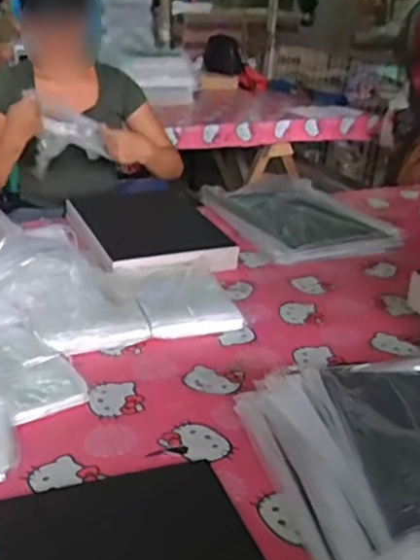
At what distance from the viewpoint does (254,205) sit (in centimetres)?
158.6

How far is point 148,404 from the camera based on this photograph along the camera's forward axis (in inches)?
33.81

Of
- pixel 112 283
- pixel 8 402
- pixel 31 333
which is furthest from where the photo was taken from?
pixel 112 283

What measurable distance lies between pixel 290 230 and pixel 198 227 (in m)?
0.209

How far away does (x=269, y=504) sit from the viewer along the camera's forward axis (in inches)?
27.10

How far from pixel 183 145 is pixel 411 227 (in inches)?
52.98

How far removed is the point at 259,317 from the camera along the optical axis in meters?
1.082

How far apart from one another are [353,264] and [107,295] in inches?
23.61

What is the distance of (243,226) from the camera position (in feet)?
4.795

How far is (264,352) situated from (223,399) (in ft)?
0.517

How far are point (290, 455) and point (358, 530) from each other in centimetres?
13.8

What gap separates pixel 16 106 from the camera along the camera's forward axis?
1.494m

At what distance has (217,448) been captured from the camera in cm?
77.5

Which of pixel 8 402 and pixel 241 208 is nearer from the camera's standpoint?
pixel 8 402

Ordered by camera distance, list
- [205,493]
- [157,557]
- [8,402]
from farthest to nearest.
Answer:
[8,402] > [205,493] > [157,557]

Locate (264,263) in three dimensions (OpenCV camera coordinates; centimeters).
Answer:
(11.5, -3.2, 135.2)

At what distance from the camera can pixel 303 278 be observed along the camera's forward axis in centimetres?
127.2

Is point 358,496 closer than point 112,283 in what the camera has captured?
Yes

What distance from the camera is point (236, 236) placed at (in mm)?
1424

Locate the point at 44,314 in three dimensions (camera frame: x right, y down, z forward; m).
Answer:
(-0.250, 0.052, 0.955)

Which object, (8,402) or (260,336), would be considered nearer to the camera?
(8,402)

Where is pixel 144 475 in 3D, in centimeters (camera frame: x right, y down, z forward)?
(-7.6, 22.8, 72.6)

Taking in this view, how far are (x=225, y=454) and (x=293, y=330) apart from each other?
362mm
